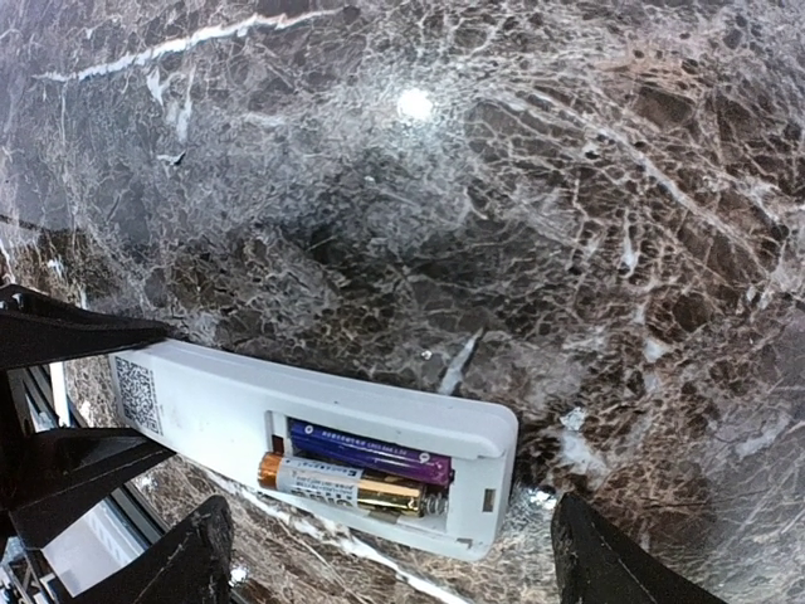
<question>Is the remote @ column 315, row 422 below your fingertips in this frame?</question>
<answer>No.</answer>
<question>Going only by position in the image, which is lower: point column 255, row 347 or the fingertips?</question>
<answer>The fingertips.</answer>
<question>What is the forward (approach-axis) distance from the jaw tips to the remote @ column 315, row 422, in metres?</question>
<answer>0.017 metres.</answer>
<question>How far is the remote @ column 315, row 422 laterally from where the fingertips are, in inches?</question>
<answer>0.7 inches to the left.</answer>
